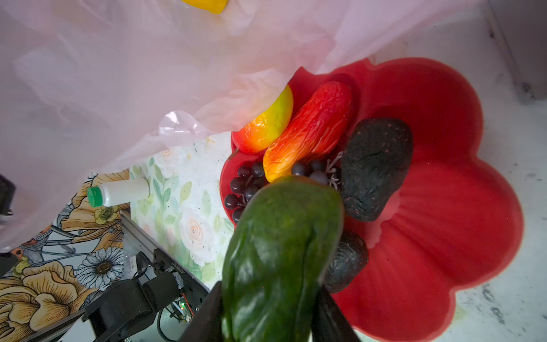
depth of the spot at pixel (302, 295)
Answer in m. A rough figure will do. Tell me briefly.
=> The depth of the spot at pixel (302, 295) is 0.07 m.
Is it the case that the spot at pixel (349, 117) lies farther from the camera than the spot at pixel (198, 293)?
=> Nope
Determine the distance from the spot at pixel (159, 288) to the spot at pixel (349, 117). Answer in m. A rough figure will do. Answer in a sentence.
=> The distance from the spot at pixel (159, 288) to the spot at pixel (349, 117) is 0.44 m.
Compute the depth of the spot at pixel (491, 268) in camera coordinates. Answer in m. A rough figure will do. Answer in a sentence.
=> The distance between the lens and the spot at pixel (491, 268) is 0.12 m.
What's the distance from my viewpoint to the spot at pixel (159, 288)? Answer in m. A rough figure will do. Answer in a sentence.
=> As far as I can tell, the spot at pixel (159, 288) is 0.38 m from the camera.
